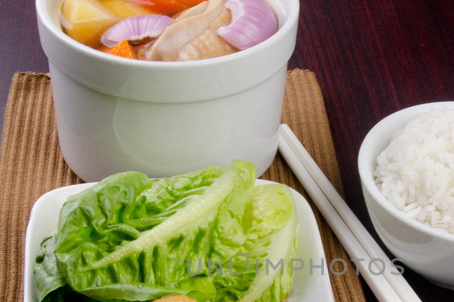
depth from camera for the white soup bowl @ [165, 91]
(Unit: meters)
roughly 0.502 m
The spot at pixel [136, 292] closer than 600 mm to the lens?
yes
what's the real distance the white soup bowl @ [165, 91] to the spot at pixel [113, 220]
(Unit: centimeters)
roughly 6.4 cm
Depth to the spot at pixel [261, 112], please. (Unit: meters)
roughly 0.542 m
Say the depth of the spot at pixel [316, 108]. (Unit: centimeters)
roughly 63.4 cm
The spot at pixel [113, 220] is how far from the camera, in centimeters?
roughly 49.2 cm
